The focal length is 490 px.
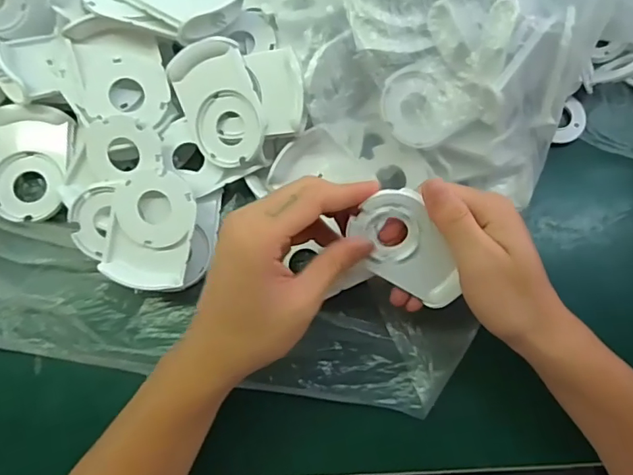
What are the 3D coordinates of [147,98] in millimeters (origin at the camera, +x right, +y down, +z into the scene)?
(-116, -98, 366)

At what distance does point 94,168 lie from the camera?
1.220 feet

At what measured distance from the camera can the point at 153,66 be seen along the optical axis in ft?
1.191

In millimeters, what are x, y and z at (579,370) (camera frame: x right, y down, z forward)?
(149, 75, 261)

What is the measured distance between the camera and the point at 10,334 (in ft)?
1.222

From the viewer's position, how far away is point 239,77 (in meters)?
0.342

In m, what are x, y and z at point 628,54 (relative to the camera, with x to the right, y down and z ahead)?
(0.254, -0.150, 0.367)

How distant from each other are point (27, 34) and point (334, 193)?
30.2 cm

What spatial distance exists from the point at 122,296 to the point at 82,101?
139mm

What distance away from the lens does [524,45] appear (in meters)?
0.299

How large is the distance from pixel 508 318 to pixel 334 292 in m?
0.131

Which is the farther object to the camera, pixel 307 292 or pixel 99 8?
pixel 99 8

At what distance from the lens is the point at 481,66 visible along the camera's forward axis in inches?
12.15

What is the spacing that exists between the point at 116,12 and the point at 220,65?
0.247 ft

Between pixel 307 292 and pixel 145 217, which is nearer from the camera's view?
pixel 307 292

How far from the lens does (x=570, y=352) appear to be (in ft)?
0.855

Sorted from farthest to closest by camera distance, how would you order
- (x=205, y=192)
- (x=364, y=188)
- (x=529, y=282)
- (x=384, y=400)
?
(x=205, y=192) > (x=384, y=400) > (x=364, y=188) > (x=529, y=282)

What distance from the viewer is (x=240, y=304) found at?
26.0cm

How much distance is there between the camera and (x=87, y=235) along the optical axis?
0.372 metres

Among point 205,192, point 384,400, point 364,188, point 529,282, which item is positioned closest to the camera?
point 529,282

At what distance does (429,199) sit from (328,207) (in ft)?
0.184

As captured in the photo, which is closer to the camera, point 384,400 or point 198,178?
point 384,400

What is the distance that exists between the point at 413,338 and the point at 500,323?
83 mm
